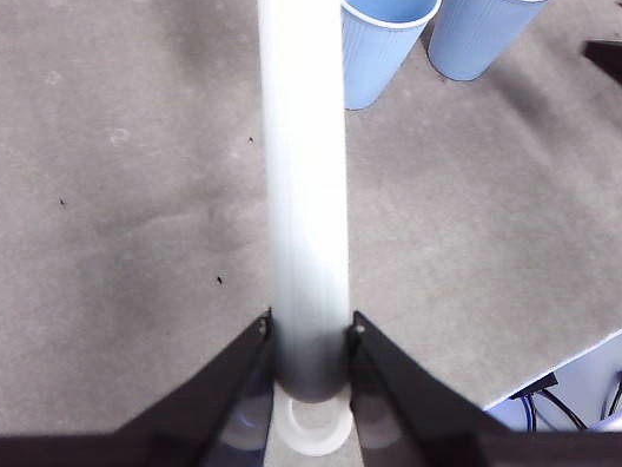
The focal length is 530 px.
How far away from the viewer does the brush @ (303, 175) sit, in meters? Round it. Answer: Its depth is about 0.11 m.
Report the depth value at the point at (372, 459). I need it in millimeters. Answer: 106 mm or so.
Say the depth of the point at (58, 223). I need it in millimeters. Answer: Roughly 362 mm from the viewpoint.
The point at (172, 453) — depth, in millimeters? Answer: Looks like 65 mm.
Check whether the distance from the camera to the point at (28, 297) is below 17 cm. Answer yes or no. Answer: No
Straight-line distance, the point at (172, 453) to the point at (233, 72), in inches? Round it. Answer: Approximately 16 in.
